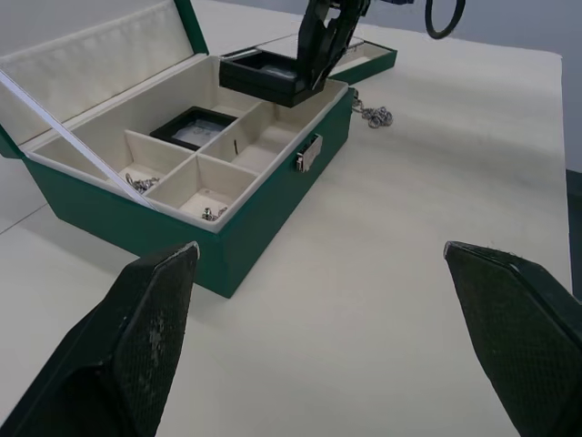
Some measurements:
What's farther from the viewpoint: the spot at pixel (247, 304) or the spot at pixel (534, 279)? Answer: the spot at pixel (247, 304)
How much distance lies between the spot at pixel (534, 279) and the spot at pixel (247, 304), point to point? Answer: 181 millimetres
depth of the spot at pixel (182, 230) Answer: 201 millimetres
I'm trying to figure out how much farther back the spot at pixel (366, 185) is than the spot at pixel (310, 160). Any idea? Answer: 57 millimetres
